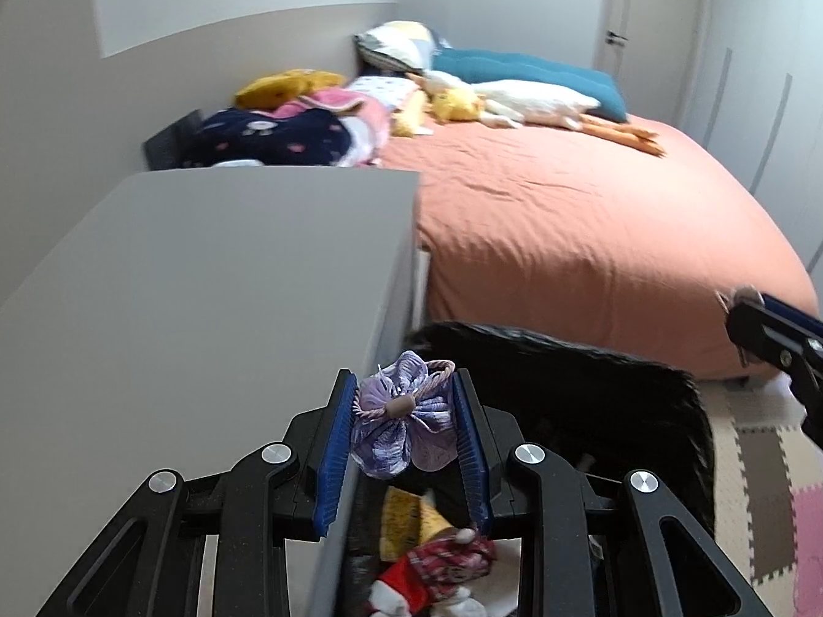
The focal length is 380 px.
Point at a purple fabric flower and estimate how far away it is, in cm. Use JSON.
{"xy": [387, 443], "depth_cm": 10.6}
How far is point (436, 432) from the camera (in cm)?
10.7
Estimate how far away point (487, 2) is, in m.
2.14
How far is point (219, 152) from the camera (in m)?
0.58
